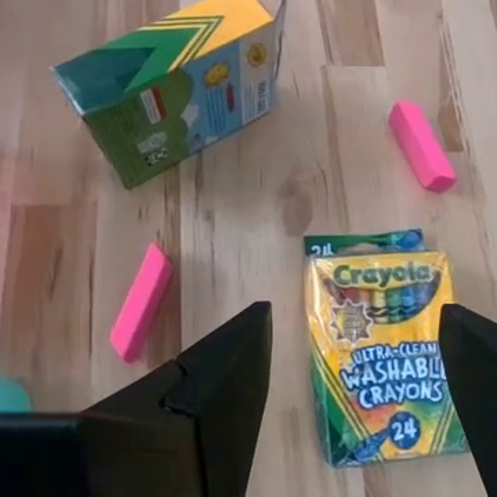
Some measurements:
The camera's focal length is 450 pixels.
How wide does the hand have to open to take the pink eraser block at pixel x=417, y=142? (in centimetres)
To fit around the pink eraser block at pixel x=417, y=142, the fingers should spread 2.1 cm.
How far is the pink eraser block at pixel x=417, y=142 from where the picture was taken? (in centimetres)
The pink eraser block at pixel x=417, y=142 appears at a camera distance of 26.0 cm.
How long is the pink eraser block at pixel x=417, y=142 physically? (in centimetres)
The maximum extent of the pink eraser block at pixel x=417, y=142 is roughly 5.7 cm.
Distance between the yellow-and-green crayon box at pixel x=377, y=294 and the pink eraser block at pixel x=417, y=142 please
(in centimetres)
The distance from the yellow-and-green crayon box at pixel x=377, y=294 to the pink eraser block at pixel x=417, y=142 is 9.8 cm.
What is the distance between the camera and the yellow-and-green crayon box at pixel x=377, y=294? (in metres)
The range from the camera to the yellow-and-green crayon box at pixel x=377, y=294 is 0.220 m.
